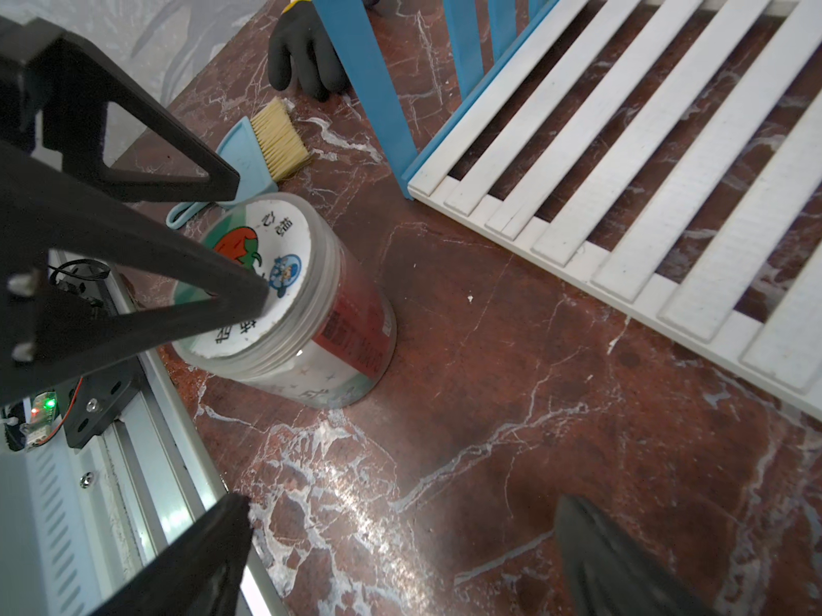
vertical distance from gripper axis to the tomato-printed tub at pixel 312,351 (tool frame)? 0.6 cm up.
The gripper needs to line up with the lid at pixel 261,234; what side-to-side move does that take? 6.6 cm to the left.
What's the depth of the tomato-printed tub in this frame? 14.9 cm.
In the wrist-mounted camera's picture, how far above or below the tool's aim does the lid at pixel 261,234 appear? 4.6 cm up.
